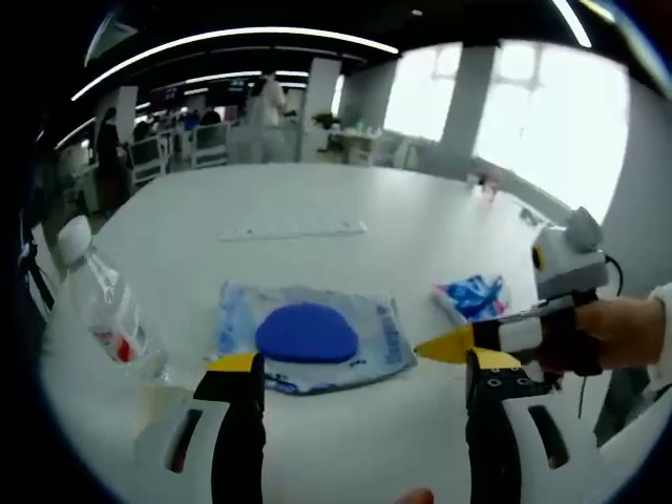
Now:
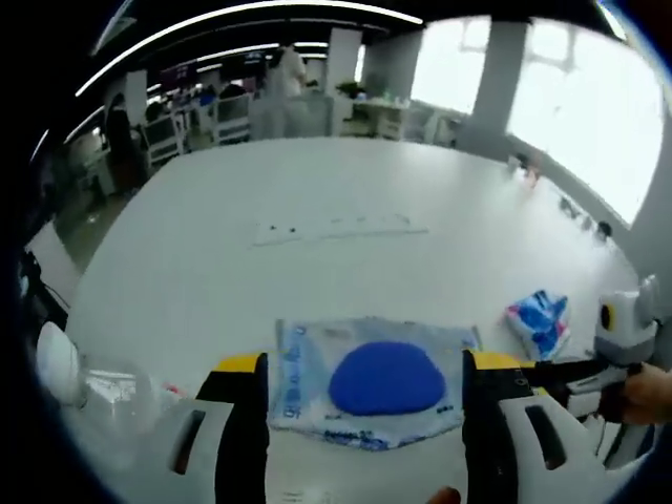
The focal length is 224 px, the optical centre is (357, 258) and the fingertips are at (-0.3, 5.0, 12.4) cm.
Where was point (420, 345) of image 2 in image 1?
[337, 309]
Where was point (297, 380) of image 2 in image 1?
[232, 328]
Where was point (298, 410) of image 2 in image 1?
[229, 350]
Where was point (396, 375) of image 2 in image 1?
[312, 329]
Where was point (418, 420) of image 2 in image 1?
[331, 370]
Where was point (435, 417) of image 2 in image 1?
[347, 369]
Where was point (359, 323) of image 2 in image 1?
[286, 290]
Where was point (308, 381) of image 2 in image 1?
[239, 330]
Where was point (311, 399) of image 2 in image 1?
[239, 344]
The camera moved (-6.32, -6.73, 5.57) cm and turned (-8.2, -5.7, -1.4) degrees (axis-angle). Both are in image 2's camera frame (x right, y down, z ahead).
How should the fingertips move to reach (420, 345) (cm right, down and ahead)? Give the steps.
In image 1: (337, 309)
Lens distortion: too large to triangulate
Depth by eye: about 21.2 cm
Right of the camera: about 6.5 cm
Down from the camera: about 9.0 cm
From the fingertips = (right, down, depth) - fingertips = (6.5, 9.0, 21.2) - (-0.3, 5.0, 12.4) = (6.8, 4.0, 8.8) cm
Would the fingertips close on that exact spot? no
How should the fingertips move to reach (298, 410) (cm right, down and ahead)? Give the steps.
In image 1: (229, 350)
Lens distortion: too large to triangulate
Depth by eye: about 15.4 cm
Right of the camera: about -5.1 cm
Down from the camera: about 12.9 cm
From the fingertips = (right, down, depth) - fingertips = (-5.1, 12.9, 15.4) - (-0.3, 5.0, 12.4) = (-4.8, 7.9, 3.0) cm
Would the fingertips close on that exact spot? no
